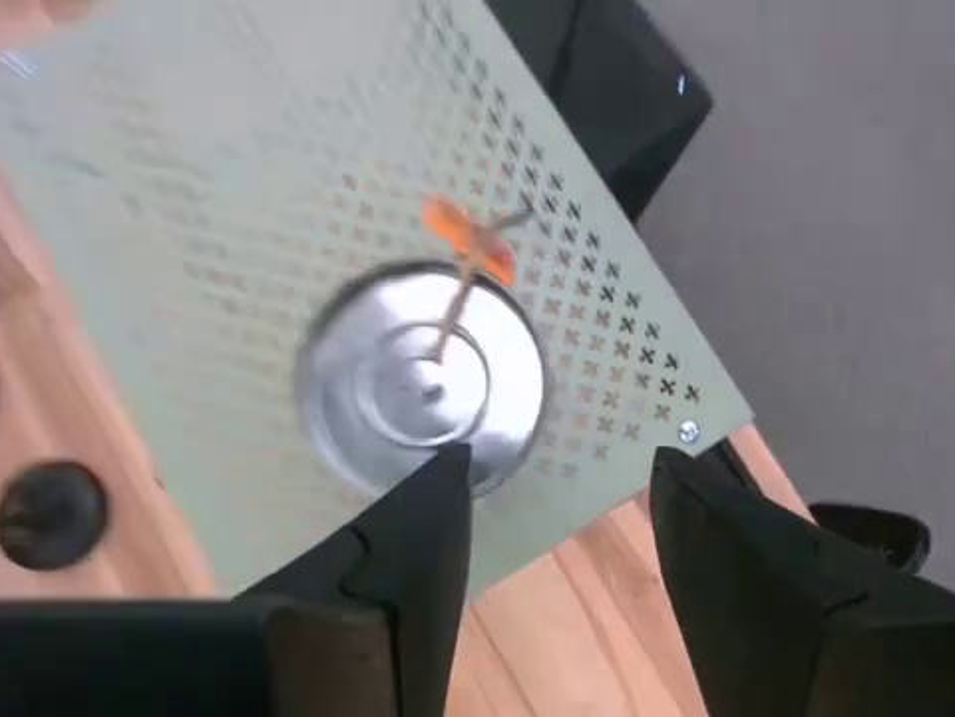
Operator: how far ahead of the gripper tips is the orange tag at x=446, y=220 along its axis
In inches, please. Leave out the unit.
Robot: 7.7
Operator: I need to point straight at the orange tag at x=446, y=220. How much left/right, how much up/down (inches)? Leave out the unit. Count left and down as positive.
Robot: +1.4, -0.6
